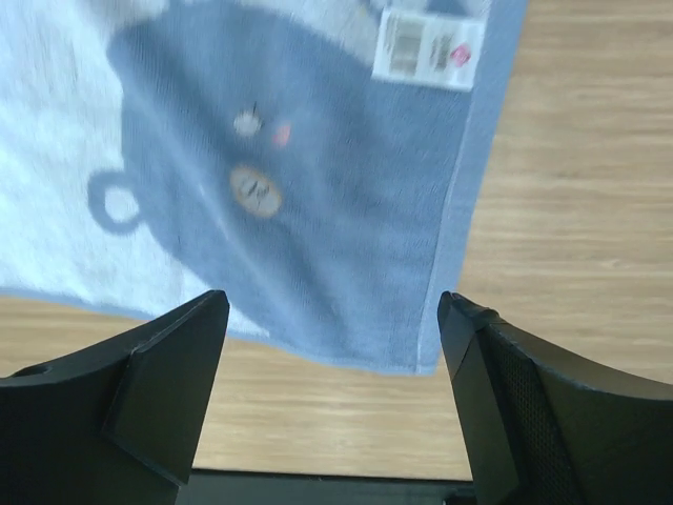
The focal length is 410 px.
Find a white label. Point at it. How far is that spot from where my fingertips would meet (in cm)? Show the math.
Where the fingertips would meet: pixel (330, 301), depth ≈ 14.9 cm
White label: pixel (424, 49), depth ≈ 20.1 cm
Ahead = object depth - fingertip depth = 20.1 - 14.9 = 5.2 cm
Right of the fingertips ≈ 4.5 cm
Down from the fingertips ≈ -11.7 cm
Straight-line distance = √(ahead² + right² + down²) = √(5.2² + 4.5² + (-11.7)²) = 13.6 cm
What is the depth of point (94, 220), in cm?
24.0
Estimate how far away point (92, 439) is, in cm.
6.9
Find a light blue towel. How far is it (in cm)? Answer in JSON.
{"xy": [197, 146], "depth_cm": 22.3}
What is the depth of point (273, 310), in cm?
25.6
